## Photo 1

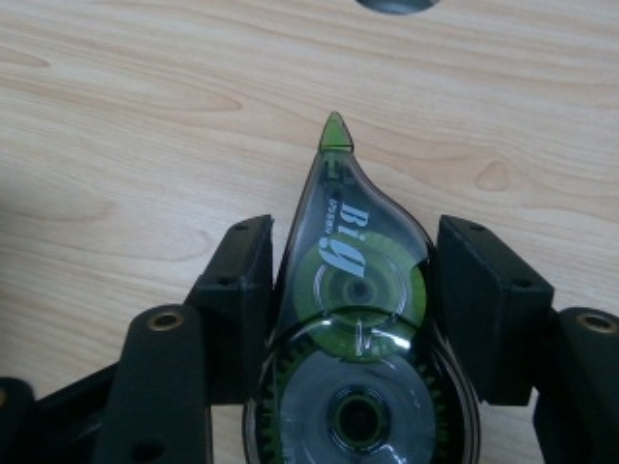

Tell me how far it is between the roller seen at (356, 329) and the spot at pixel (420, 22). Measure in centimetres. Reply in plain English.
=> Around 17.5 cm, point to point.
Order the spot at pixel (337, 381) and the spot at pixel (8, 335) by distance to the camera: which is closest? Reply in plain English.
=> Should be the spot at pixel (337, 381).
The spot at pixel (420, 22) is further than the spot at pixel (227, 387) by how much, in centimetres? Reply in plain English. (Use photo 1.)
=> Something like 12.5 cm.
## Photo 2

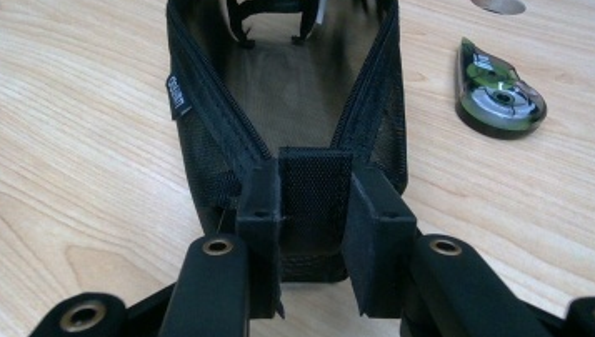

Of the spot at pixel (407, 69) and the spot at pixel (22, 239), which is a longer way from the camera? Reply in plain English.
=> My answer is the spot at pixel (407, 69).
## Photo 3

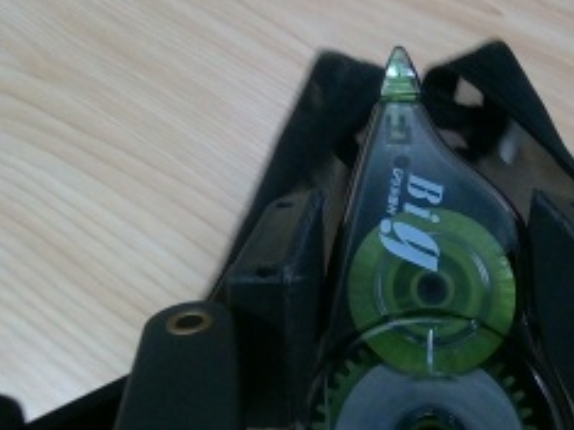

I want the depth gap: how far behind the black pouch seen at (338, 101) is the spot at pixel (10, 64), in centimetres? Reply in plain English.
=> Close to 12.4 cm.
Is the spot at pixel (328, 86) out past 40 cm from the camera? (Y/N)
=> N
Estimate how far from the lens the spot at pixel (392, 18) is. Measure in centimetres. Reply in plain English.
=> 25.2 cm or so.
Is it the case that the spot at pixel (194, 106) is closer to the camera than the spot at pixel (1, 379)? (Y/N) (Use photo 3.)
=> N
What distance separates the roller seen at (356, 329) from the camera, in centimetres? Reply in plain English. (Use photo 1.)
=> Approximately 7.7 cm.
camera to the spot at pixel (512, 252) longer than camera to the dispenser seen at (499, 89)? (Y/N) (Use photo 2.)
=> N
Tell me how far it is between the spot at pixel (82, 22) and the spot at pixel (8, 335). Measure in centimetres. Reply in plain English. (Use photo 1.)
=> About 15.9 cm.
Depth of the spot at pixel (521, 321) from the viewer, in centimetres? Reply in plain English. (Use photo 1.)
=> 7.0 cm from the camera.
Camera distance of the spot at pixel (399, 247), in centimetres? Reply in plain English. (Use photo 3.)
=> Close to 8.2 cm.
